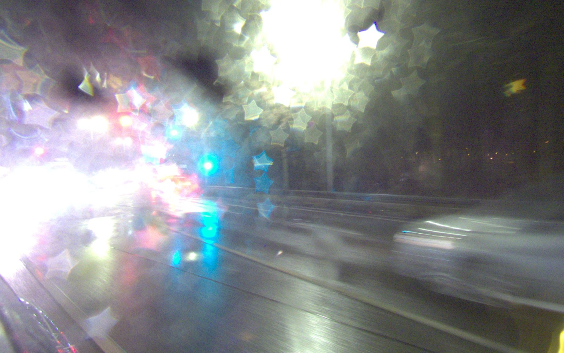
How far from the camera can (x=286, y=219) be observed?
1061 centimetres

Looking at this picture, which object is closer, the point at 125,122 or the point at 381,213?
the point at 381,213

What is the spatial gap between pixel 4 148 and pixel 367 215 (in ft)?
255

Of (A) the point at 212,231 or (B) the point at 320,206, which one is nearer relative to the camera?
(B) the point at 320,206

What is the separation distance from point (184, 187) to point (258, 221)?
16479 mm

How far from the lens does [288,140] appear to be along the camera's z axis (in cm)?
2187

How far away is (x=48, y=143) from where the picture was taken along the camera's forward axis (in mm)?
35481

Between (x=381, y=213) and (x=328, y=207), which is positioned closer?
(x=381, y=213)

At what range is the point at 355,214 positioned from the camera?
1175 centimetres

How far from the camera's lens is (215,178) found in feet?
126

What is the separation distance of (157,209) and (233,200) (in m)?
5.89

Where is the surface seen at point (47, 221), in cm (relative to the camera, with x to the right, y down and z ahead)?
(-911, 176, 1162)

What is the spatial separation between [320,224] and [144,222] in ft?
20.2

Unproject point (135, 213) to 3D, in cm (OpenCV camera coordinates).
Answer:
(-641, 168, 1325)

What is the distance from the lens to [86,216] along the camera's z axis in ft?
39.2

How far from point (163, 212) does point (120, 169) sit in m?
2.58

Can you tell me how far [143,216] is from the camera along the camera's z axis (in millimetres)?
12187

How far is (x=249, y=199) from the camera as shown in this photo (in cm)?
1877

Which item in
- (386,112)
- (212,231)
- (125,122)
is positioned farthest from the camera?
(212,231)

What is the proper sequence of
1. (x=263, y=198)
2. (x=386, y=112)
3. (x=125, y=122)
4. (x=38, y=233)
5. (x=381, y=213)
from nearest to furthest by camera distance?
(x=38, y=233) → (x=381, y=213) → (x=263, y=198) → (x=386, y=112) → (x=125, y=122)

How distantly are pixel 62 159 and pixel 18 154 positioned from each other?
46.3 metres

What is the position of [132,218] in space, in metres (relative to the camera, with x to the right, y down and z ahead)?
(-5.60, 1.62, 11.31)

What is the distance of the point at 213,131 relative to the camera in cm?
2679
